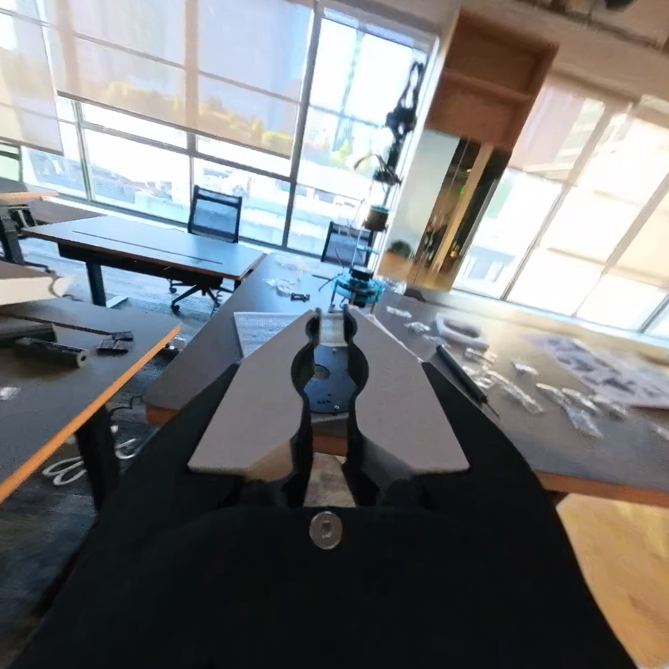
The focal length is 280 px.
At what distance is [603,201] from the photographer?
3602 millimetres

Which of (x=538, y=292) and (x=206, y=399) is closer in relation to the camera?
(x=206, y=399)

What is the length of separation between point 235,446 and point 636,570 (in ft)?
7.503

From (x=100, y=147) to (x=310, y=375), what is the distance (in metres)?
4.741

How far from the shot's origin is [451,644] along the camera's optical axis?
0.126ft

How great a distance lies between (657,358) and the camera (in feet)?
3.020

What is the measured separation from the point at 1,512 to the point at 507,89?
14.238 feet

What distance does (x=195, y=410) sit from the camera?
79 mm

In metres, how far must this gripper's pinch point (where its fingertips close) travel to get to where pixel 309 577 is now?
0.120

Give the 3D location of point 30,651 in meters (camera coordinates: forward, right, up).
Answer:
(0.041, -0.045, -0.047)

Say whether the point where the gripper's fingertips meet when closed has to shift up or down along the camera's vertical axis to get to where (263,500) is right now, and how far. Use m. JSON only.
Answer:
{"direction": "down", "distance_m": 0.048}

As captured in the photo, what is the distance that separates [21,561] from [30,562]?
0.085 feet

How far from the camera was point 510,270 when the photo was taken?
405.0 centimetres

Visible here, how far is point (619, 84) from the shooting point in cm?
279.0

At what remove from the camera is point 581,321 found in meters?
4.286

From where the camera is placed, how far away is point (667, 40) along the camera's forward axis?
8.728 ft

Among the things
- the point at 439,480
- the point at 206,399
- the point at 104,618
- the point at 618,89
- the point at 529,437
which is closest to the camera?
the point at 104,618

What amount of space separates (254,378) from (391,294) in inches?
31.82

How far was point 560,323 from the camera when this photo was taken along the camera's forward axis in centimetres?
103.6

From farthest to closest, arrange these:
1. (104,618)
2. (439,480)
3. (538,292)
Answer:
(538,292) → (439,480) → (104,618)

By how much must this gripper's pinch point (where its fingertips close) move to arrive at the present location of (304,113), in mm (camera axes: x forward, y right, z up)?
(2996, -334, 2466)

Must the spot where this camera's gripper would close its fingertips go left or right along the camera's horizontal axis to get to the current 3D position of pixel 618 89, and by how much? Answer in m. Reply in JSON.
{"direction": "right", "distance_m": 2.881}

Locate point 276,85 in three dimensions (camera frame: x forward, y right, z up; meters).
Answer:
(3.035, -0.627, 2.692)

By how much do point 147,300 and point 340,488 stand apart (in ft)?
7.610

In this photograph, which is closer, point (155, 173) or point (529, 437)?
point (529, 437)

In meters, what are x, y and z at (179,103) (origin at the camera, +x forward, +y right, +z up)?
(3.101, -1.711, 2.550)

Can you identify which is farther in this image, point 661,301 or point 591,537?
point 661,301
